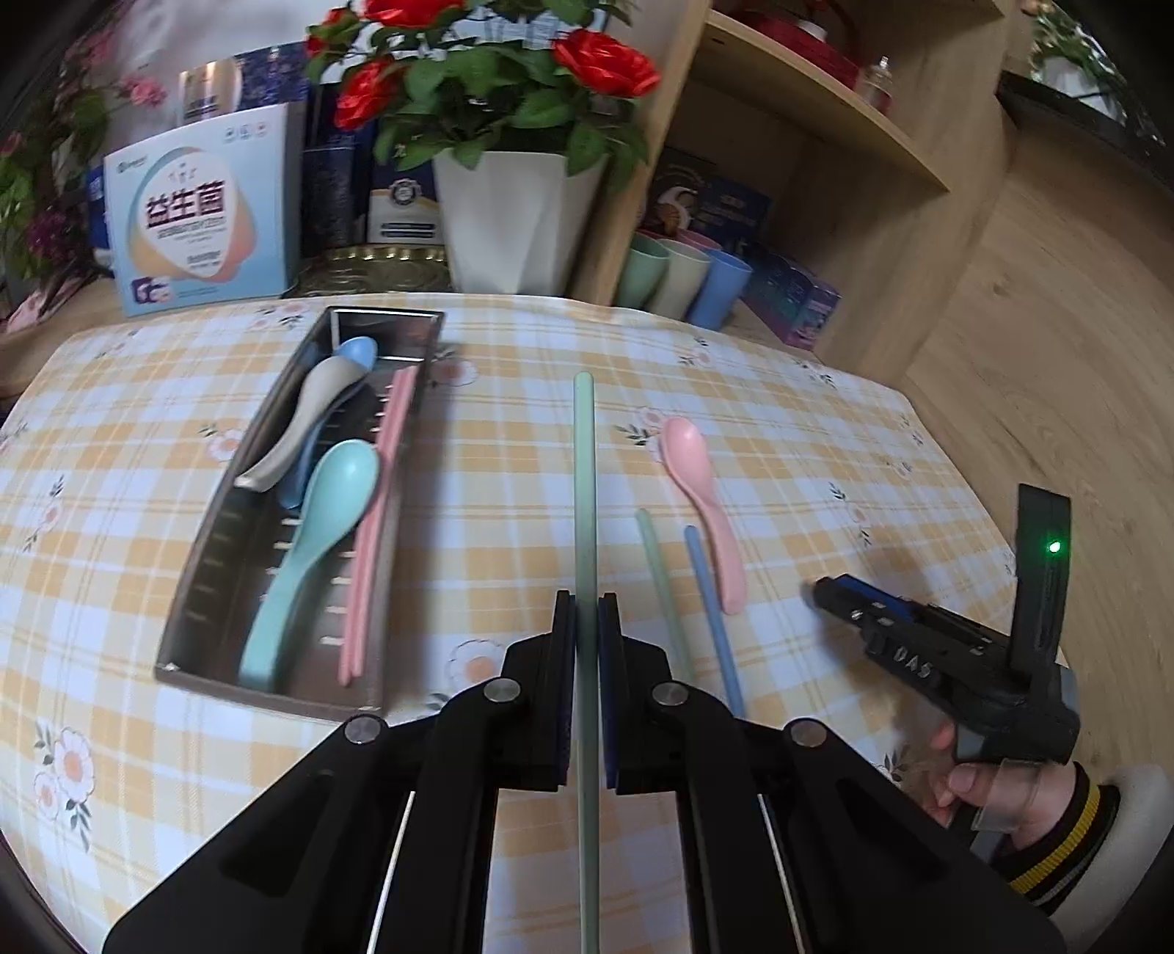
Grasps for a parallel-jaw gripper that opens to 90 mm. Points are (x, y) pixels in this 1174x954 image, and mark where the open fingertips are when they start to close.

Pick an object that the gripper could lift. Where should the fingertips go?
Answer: [[682, 513], [730, 513]]

